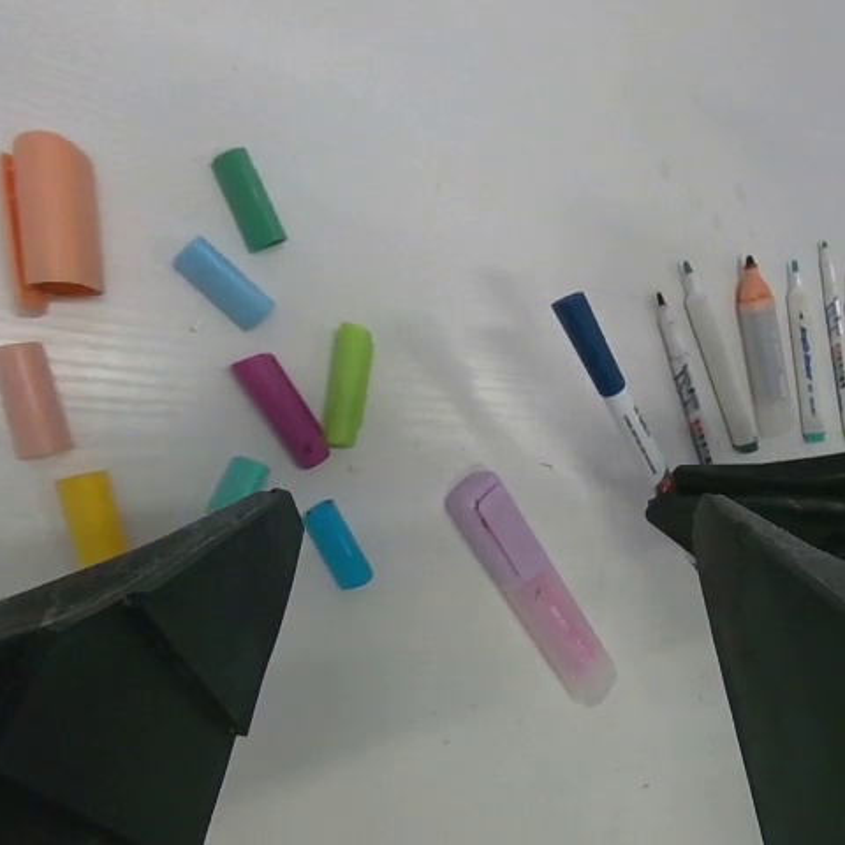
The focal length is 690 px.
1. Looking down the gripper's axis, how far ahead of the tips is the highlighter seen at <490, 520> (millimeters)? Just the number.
56
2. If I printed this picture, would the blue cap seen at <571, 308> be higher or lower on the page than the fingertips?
higher
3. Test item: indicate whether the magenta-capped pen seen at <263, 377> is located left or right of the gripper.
left
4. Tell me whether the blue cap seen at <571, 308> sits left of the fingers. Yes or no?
no
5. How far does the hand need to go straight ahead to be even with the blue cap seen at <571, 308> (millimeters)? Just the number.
99
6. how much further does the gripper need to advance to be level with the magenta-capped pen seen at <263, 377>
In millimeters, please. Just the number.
67
